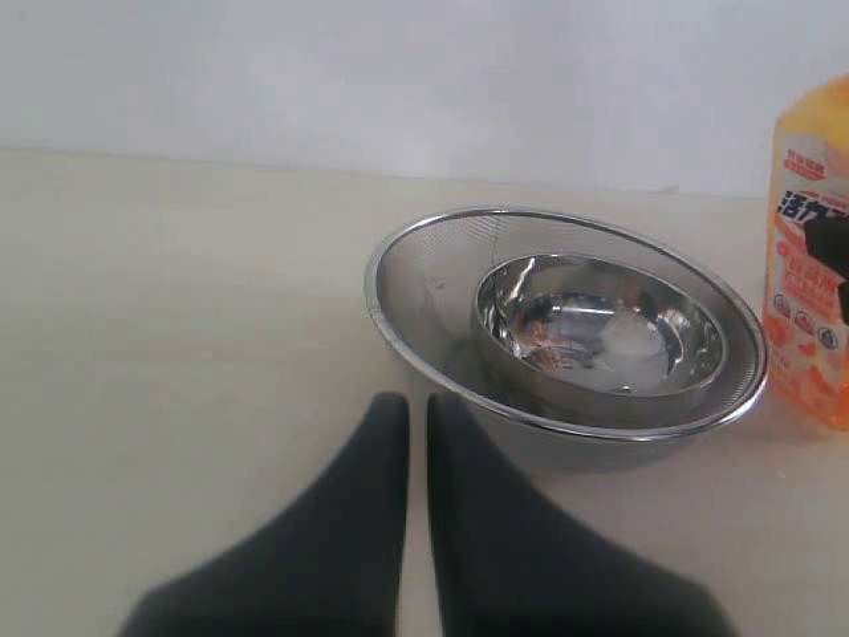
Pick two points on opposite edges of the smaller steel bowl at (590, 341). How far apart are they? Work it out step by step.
Physical size ≈ 10.7 cm
Opposite edges: (472, 316), (722, 368)
Size in pixels = √((722 - 472)² + (368 - 316)²) = 255 px
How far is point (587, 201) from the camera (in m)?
0.684
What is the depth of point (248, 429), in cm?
35.8
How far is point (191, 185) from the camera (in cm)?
61.2
